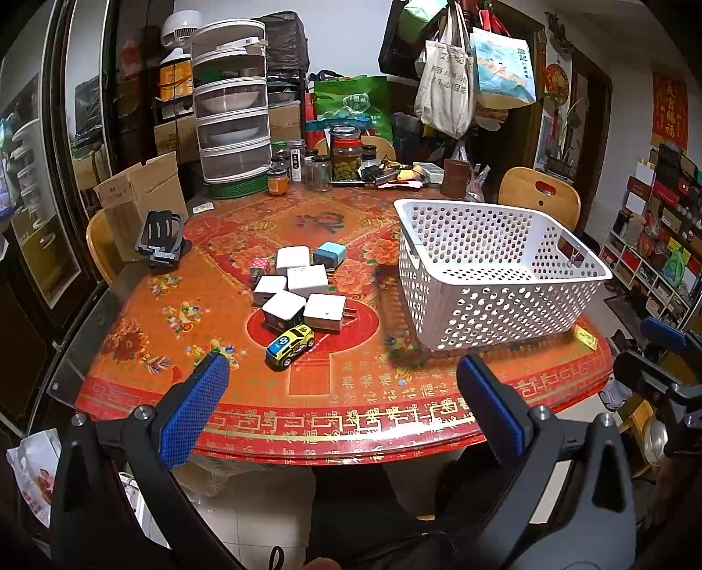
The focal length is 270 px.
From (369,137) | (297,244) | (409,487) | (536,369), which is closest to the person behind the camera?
(536,369)

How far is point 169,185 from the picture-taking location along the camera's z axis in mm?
544

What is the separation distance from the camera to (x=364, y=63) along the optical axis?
4.186 ft

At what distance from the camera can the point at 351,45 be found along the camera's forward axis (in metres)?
1.191

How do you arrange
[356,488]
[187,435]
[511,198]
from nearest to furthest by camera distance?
[187,435]
[356,488]
[511,198]

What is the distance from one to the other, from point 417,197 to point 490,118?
0.638 metres

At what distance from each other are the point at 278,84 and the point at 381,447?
1.313 m

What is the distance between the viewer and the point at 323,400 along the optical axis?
0.275 meters

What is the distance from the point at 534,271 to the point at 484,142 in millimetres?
975

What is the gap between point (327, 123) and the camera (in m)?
1.171

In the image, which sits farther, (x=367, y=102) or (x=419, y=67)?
(x=367, y=102)

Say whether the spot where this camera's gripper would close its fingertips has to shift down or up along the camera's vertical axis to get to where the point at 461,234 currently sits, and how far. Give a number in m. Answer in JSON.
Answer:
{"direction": "up", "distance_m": 0.110}

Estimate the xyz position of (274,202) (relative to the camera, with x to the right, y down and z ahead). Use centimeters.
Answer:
(-20.5, -21.5, 73.8)

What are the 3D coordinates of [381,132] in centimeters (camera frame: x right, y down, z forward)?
(18.6, -74.5, 123.6)

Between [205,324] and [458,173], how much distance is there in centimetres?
79.5

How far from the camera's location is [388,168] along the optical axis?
0.840 m

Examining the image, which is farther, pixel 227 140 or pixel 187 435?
pixel 227 140

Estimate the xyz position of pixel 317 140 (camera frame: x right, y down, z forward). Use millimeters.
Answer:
(-142, -686, 1223)

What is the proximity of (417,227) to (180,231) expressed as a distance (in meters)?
0.466

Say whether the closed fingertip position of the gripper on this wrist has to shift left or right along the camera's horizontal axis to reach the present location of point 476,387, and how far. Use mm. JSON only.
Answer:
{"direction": "right", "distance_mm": 52}

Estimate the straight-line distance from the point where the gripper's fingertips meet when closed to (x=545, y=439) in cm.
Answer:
10.0

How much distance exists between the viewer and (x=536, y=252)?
0.419 m

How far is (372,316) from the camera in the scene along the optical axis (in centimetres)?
38.1

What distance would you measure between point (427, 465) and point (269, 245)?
846 mm

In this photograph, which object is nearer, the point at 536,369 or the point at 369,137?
the point at 536,369

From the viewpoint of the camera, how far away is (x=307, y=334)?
323 mm

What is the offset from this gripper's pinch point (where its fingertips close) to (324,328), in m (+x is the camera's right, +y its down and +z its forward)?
(-0.027, 0.033, 0.219)
